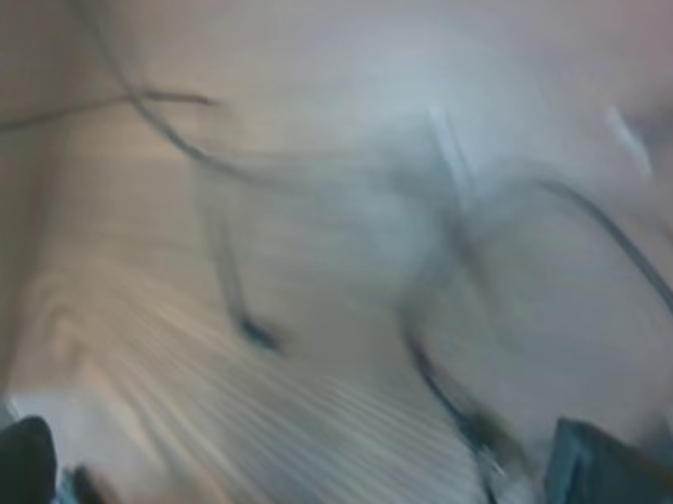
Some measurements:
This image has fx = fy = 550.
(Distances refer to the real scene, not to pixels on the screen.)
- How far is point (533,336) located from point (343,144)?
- 16.8 cm.
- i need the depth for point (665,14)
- 21.4 cm.
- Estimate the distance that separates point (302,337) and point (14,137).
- 73.5 cm.
